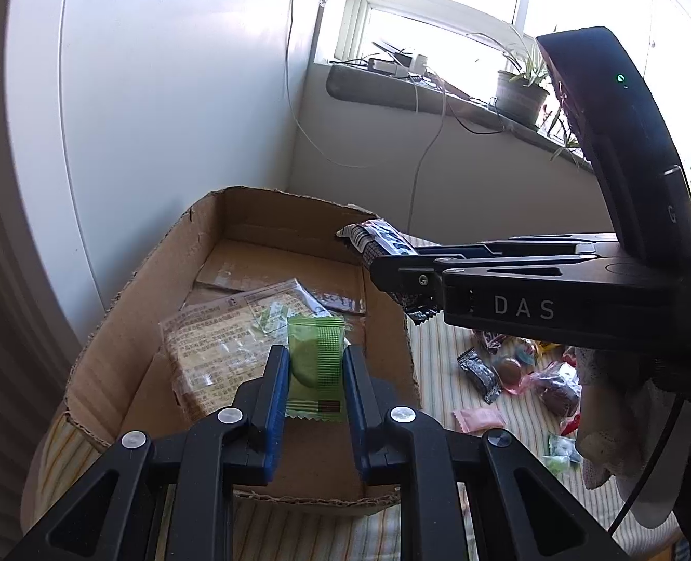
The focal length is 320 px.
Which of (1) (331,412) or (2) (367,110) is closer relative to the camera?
(1) (331,412)

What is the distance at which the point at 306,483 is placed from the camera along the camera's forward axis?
15.5 centimetres

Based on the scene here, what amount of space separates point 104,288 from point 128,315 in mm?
55

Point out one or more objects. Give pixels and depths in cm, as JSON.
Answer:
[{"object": "green snack packet", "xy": [315, 364], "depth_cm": 12.3}, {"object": "open cardboard box", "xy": [125, 291], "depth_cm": 15.6}]

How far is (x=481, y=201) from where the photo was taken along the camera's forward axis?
0.704 metres

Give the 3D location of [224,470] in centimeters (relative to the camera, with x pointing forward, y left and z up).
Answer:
(6.4, 2.8, -4.7)

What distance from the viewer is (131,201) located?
19.7 centimetres

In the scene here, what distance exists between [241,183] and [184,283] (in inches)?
9.74

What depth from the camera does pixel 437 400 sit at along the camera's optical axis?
22.7 cm

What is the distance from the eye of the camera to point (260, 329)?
0.188m

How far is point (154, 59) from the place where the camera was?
0.157 m

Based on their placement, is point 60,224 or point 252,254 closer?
point 60,224

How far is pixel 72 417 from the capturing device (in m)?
0.091

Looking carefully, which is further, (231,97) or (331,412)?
(231,97)

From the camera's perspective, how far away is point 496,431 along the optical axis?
2.82 inches

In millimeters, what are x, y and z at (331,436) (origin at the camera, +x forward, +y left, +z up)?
(183, 7, -98)

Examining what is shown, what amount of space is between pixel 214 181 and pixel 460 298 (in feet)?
1.107

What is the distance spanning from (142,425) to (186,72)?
0.273 metres
